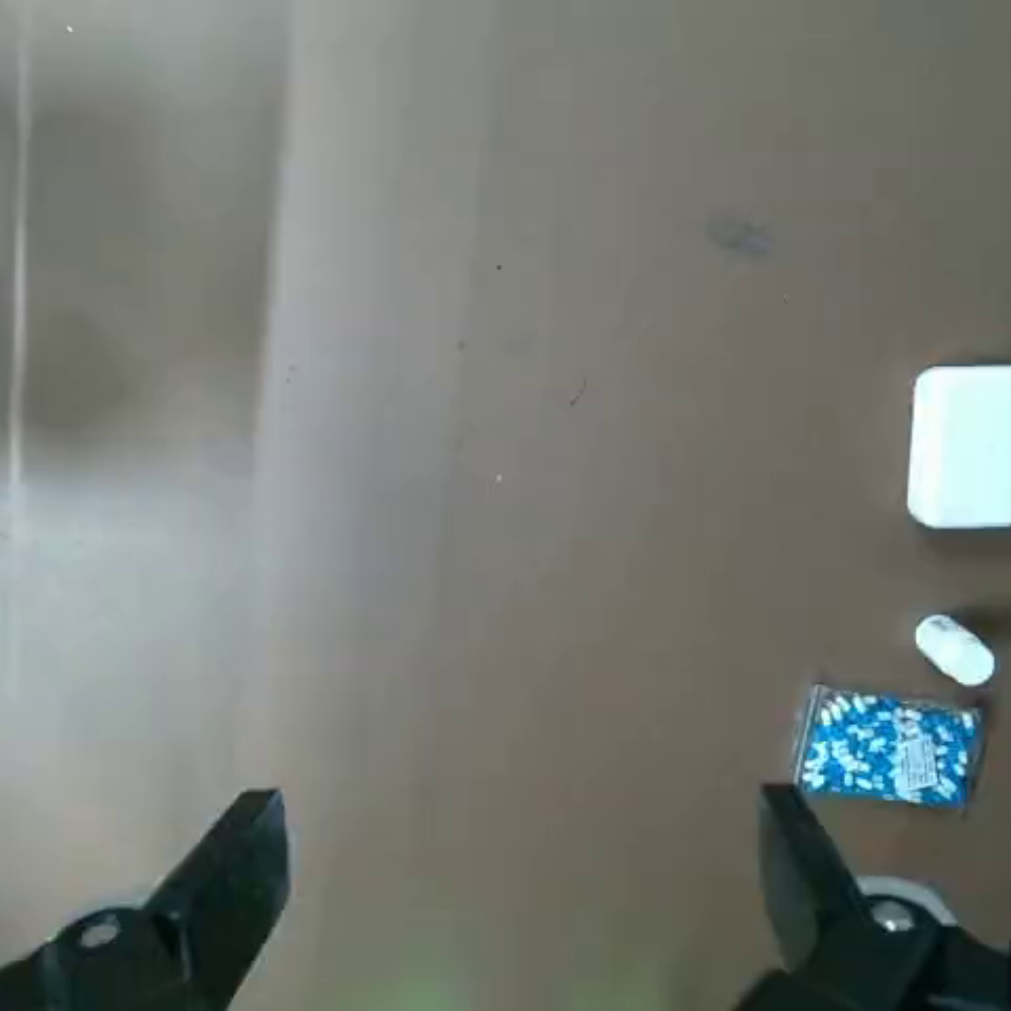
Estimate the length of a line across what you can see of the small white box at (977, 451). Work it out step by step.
Physical size ≈ 10.8 cm
Opposite edges: (977, 365), (977, 527)
Size in the image = 527 − 365 = 162 px
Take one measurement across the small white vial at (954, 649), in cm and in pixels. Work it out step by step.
Physical size ≈ 6.0 cm
Opposite edges: (924, 619), (986, 682)
Size in the image = √((986 − 924)² + (682 − 619)²) = 88 px
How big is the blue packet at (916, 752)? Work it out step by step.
Physical size ≈ 13.9 cm
Opposite edges: (801, 737), (979, 761)
Size in the image = √((979 − 801)² + (761 − 737)²) = 180 px
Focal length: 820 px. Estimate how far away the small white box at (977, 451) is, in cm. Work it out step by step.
Distance = focal length × physical size ÷ size in the image = 820 × 10.8 ÷ 162 = 54.7 cm
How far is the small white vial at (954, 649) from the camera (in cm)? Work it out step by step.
Distance = focal length × physical size ÷ size in the image = 820 × 6.0 ÷ 88 = 55.9 cm
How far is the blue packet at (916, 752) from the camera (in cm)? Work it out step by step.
Distance = focal length × physical size ÷ size in the image = 820 × 13.9 ÷ 180 = 63.3 cm
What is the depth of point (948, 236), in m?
0.541
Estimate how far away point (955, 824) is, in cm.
63.4
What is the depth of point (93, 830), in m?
0.620
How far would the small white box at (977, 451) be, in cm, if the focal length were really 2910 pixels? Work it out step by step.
Distance = focal length × physical size ÷ size in the image = 2910 × 10.8 ÷ 162 = 194.0 cm
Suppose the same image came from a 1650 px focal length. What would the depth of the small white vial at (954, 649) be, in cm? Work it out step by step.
Distance = focal length × physical size ÷ size in the image = 1650 × 6.0 ÷ 88 = 112.5 cm
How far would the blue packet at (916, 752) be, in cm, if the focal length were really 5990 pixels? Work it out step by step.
Distance = focal length × physical size ÷ size in the image = 5990 × 13.9 ÷ 180 = 462.6 cm
